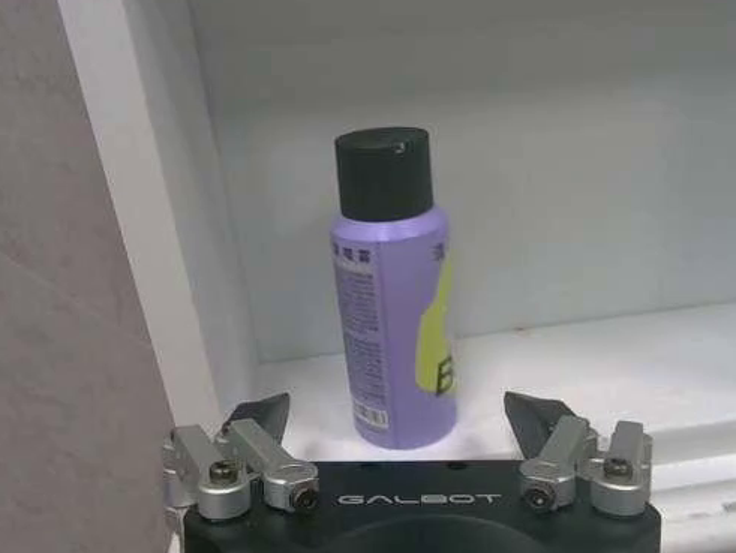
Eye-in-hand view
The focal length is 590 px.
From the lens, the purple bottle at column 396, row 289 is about 0.210 meters away.
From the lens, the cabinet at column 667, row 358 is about 0.278 meters away.
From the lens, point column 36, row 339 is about 0.304 meters away.
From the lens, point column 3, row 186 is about 0.274 meters away.
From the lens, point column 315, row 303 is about 0.301 meters away.
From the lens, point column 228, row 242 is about 0.265 meters away.
